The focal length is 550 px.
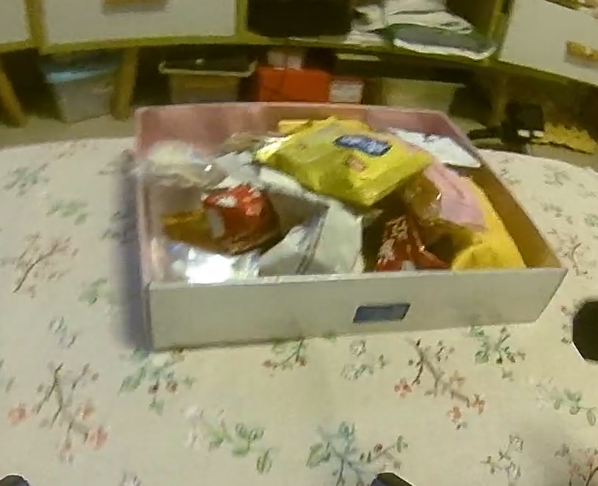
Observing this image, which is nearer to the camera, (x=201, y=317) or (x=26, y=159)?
(x=201, y=317)

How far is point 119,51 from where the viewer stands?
3.439 ft

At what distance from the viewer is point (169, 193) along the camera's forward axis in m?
0.385

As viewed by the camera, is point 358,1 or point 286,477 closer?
point 286,477

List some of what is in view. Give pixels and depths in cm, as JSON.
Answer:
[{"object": "shallow white cardboard box", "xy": [349, 312], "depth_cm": 29.5}, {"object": "yellow packet", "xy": [338, 156], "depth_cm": 31.3}, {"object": "red packet", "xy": [231, 216], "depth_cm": 30.4}]

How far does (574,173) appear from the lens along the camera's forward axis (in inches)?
21.24

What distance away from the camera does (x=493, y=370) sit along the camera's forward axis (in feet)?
1.009

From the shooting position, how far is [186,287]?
0.258 metres

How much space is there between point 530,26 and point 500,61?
0.114 meters

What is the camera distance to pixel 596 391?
31.0cm

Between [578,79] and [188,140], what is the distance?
1131mm

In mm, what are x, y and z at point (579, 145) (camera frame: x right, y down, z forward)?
(768, -294, 1358)

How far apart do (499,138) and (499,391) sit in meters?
1.019

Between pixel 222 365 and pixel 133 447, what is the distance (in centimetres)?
6.7

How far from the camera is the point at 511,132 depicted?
3.723ft

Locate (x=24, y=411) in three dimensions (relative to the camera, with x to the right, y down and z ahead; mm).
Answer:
(-138, 83, 244)

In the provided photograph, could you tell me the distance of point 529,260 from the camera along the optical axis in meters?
0.352

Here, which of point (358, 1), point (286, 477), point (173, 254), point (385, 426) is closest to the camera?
point (286, 477)
